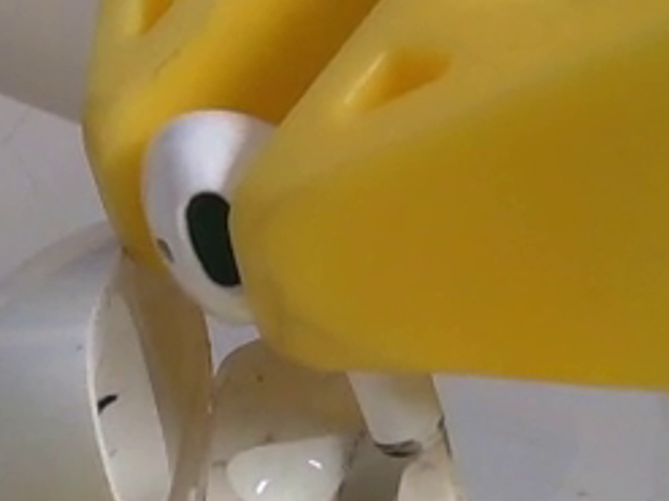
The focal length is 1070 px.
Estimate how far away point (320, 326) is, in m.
0.070
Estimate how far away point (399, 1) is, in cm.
7.1
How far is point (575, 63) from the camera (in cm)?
6.1
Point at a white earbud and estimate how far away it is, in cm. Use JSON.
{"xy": [196, 163], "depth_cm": 7.3}
